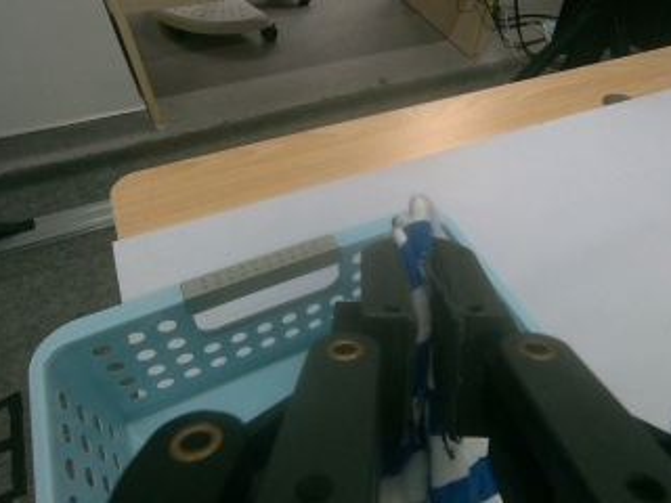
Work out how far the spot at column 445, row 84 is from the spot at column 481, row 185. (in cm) Approx. 130.8 centimetres.
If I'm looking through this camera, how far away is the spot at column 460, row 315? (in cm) Approx. 7.6 centimetres.
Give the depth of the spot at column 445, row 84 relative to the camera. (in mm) Approx. 1556 millimetres.
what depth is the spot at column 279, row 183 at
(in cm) Approx. 41.1 centimetres.
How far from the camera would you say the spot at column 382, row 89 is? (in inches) Approx. 60.4 inches.
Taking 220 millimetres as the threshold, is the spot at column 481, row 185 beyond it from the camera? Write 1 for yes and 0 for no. 1
